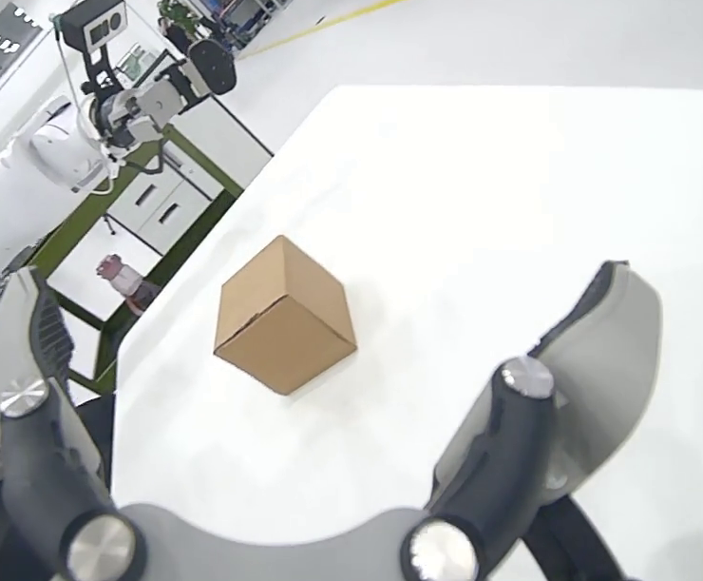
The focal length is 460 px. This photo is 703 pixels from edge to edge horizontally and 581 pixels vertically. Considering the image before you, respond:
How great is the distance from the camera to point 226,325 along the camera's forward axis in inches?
14.23

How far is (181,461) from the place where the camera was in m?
0.446

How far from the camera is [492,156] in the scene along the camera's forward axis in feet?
1.244

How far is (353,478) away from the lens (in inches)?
11.98

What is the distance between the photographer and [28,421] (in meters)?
0.070

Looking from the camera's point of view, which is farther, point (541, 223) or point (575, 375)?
point (541, 223)

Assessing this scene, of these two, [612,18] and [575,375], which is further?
[612,18]

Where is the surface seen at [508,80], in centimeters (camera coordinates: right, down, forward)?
(54.8, -73.4, 154.0)

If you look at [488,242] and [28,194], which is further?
[28,194]

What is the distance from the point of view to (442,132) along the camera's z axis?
45.1 centimetres

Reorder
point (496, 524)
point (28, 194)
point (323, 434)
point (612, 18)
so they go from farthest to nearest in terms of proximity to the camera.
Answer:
point (612, 18)
point (28, 194)
point (323, 434)
point (496, 524)

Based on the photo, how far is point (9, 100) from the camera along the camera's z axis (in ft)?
15.094

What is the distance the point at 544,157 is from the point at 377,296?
16.6 centimetres

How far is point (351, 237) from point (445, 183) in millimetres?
108

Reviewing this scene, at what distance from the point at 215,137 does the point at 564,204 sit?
154.6 cm

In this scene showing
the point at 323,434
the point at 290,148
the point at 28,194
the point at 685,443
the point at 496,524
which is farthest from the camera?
the point at 290,148

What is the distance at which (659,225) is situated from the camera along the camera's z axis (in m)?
0.256

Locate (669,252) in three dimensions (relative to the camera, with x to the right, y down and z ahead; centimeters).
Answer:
(16.5, -2.0, 24.5)

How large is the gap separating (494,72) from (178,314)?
1.507m

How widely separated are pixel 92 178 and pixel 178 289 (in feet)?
0.786

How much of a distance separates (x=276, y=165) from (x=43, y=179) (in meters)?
0.348

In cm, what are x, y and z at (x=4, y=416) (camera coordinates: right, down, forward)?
(-5.8, 2.2, 7.1)

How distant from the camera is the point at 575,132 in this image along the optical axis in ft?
1.087
